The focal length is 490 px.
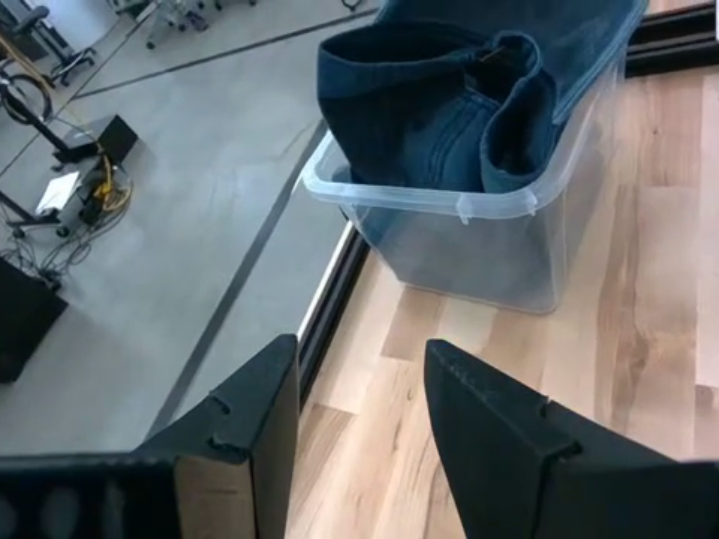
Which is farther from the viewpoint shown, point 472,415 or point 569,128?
point 569,128

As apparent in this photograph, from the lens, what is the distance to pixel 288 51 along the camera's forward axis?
304.9 cm

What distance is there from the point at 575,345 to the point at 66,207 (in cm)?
298.1

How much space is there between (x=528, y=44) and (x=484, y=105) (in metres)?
0.043

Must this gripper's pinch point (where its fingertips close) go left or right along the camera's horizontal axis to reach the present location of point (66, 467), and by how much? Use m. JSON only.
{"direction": "left", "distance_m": 0.023}

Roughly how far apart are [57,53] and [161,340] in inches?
159.24

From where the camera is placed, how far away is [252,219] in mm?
2105

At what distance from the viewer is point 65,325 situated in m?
2.201

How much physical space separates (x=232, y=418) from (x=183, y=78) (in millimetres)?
3960

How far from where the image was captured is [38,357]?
2.132 m

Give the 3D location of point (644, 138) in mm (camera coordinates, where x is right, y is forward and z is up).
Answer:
(248, 442, 115)

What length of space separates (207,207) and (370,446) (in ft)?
7.005

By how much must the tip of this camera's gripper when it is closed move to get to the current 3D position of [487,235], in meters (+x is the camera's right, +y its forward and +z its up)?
(0.080, 0.210, 0.042)

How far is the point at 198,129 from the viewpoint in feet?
9.487

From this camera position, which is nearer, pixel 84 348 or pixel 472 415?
pixel 472 415

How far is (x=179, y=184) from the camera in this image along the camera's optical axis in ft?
8.463

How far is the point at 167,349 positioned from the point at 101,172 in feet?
5.068

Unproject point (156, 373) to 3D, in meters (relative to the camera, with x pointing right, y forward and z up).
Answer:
(-0.765, 1.763, -0.391)

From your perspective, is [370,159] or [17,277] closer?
[370,159]

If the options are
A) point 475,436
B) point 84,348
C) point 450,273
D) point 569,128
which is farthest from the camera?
point 84,348

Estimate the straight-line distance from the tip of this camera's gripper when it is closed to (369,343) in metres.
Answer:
0.321

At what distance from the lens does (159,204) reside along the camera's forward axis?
2537 millimetres

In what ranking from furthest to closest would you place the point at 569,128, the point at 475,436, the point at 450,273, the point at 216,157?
the point at 216,157 > the point at 450,273 > the point at 569,128 > the point at 475,436

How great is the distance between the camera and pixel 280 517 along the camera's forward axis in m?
0.086

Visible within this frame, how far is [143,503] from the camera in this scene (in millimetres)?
35

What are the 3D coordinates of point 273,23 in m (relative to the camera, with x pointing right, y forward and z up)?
(-0.629, 3.467, 1.782)

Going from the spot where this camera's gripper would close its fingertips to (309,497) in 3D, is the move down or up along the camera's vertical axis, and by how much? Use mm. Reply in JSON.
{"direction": "down", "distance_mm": 154}
